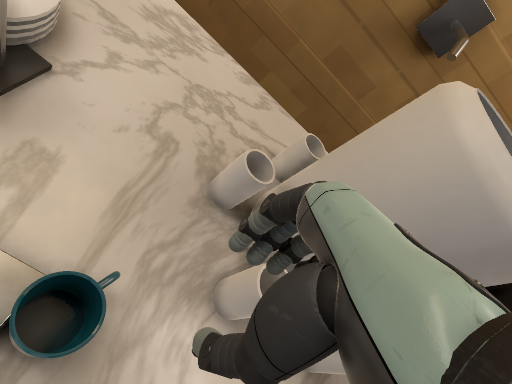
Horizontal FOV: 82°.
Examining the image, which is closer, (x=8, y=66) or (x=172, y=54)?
(x=8, y=66)

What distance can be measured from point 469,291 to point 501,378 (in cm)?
2.5

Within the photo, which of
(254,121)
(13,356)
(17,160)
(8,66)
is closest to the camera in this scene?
(13,356)

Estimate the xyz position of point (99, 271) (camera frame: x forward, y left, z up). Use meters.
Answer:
(0.433, 0.232, -0.118)

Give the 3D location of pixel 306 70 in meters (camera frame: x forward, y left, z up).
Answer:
(1.572, -0.272, 0.654)

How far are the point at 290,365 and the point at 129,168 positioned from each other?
0.503 metres

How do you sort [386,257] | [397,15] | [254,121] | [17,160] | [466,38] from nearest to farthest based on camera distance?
1. [386,257]
2. [17,160]
3. [254,121]
4. [466,38]
5. [397,15]

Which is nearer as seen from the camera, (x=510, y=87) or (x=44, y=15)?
(x=44, y=15)

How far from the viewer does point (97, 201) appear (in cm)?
47.2

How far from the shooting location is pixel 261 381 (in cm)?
10.9

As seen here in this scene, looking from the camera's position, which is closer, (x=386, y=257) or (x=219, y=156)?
(x=386, y=257)

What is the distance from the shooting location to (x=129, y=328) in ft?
1.402

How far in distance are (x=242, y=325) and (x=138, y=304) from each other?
19.7cm

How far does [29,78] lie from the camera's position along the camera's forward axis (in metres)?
0.477

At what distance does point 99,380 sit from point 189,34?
795 mm

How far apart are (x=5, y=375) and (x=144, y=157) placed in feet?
1.189

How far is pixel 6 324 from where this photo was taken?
1.147 feet

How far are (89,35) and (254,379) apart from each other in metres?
0.705

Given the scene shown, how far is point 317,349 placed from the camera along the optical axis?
9.4cm

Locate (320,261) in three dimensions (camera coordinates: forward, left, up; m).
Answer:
(0.110, -0.024, -0.026)

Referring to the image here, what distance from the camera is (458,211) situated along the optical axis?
336mm

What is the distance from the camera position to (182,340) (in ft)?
1.529

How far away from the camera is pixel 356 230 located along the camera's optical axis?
0.326ft
